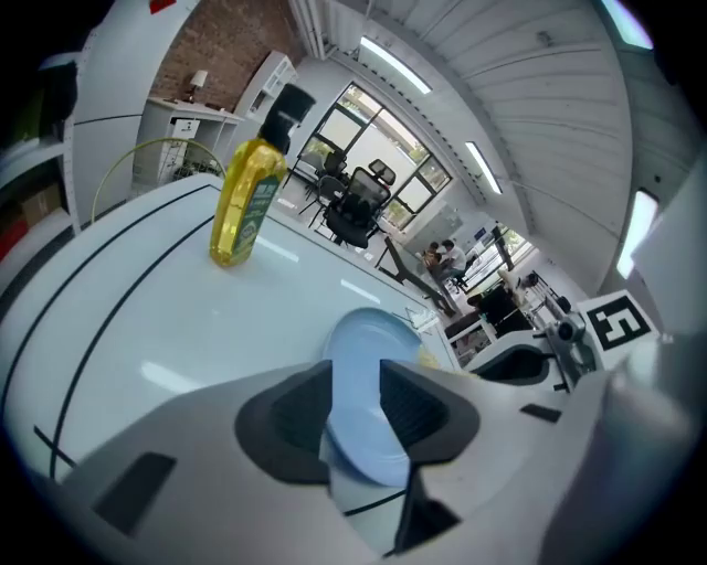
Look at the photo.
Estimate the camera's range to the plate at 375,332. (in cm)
29 cm
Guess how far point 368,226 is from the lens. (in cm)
209 cm
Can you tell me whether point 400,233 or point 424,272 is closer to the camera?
point 424,272
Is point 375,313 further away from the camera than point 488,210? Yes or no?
no
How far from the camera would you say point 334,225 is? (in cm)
151 cm
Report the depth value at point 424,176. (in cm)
383 cm
